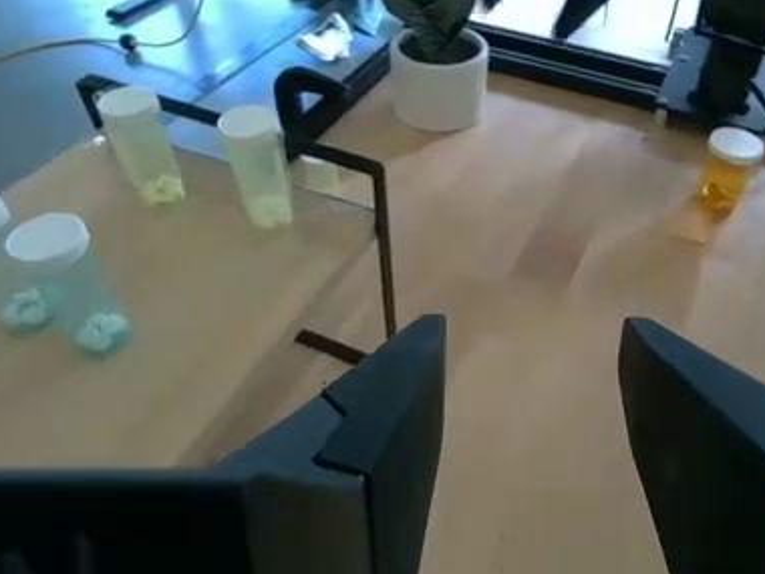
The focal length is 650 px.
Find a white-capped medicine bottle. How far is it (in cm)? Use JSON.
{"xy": [49, 242], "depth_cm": 24.8}
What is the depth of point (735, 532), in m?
0.068
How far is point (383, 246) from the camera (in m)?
0.370
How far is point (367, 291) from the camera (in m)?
0.516
